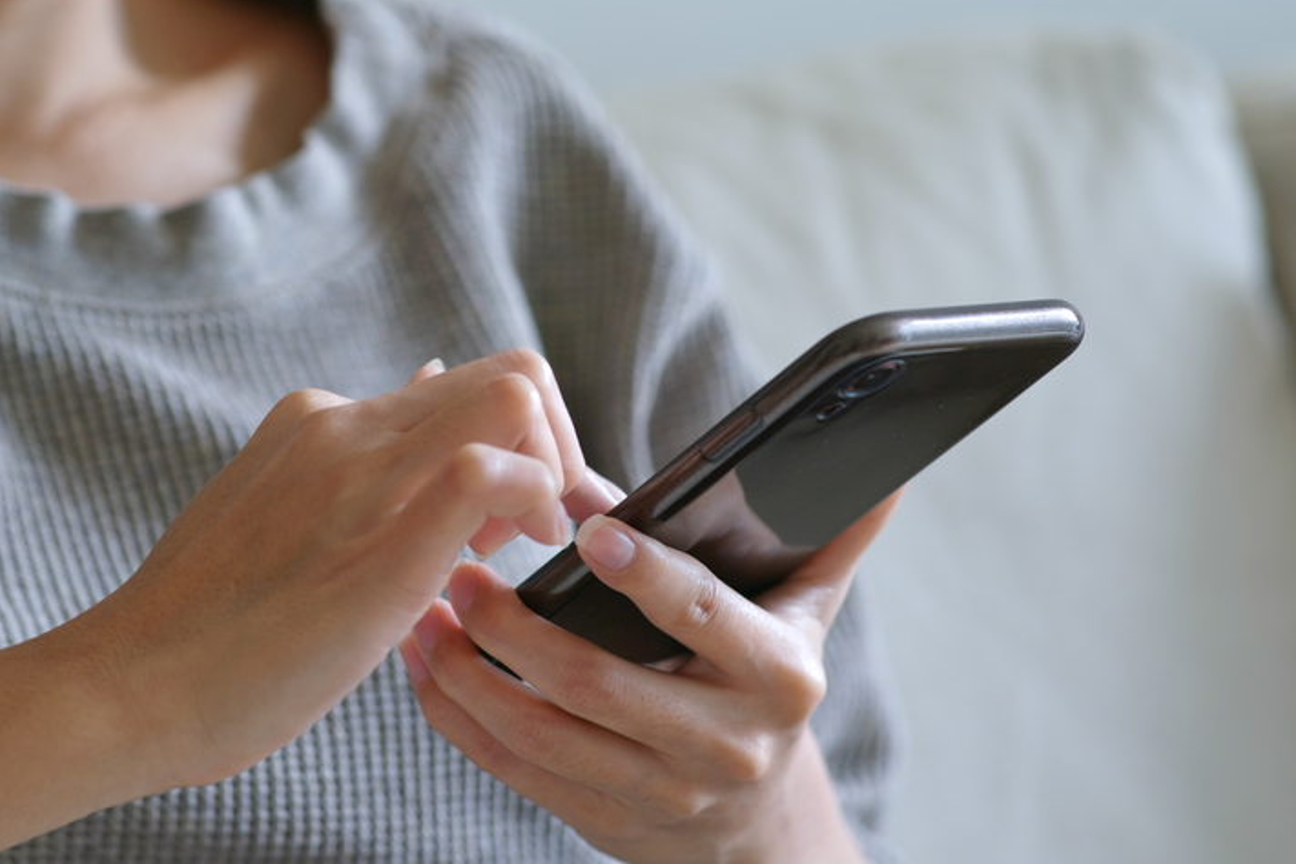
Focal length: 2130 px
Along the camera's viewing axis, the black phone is 481 mm out.
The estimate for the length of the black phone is 135 mm.
